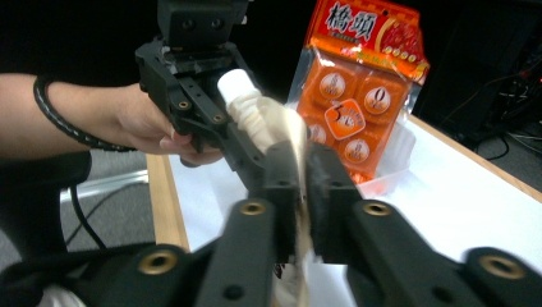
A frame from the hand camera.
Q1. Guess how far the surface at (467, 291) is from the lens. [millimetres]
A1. 47 millimetres

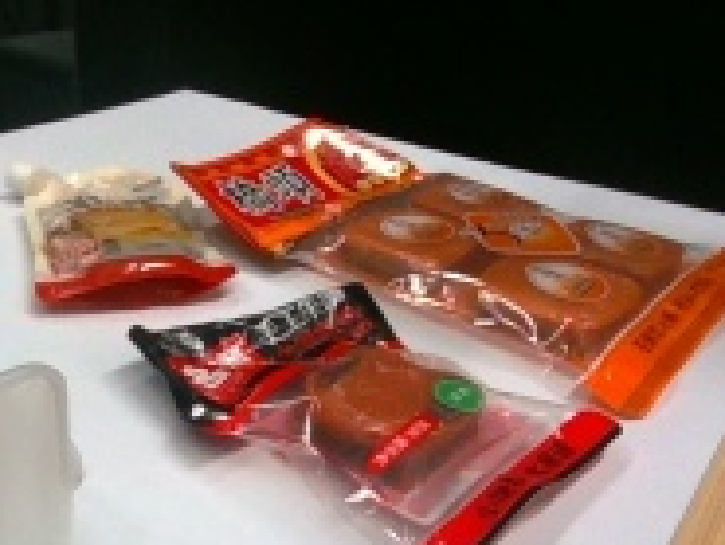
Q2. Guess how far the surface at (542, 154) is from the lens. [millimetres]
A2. 1239 millimetres

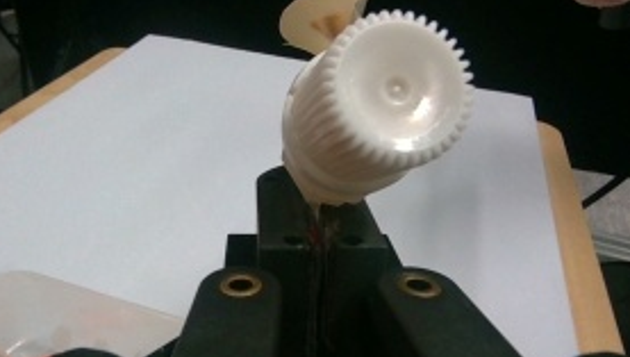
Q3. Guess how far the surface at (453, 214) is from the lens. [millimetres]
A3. 418 millimetres

